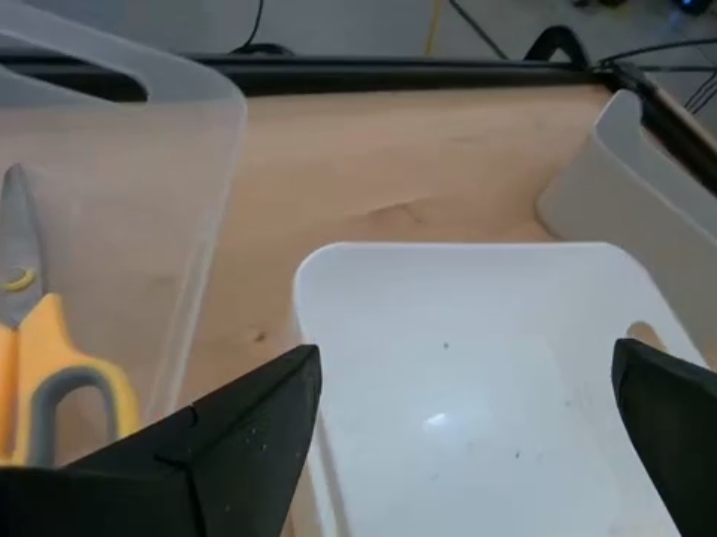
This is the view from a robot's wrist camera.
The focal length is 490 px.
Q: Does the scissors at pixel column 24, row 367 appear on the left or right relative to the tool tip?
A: My answer: left.
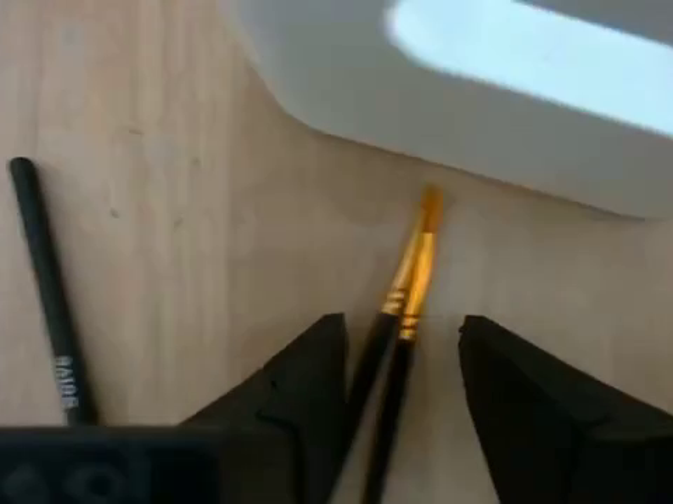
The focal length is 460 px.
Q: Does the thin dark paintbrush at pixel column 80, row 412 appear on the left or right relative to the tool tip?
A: My answer: left.
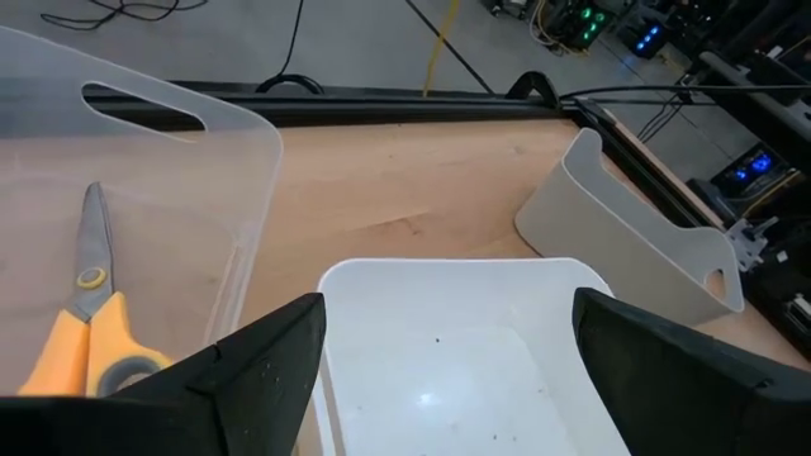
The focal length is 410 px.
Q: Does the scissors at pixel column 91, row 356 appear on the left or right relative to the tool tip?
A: My answer: left.
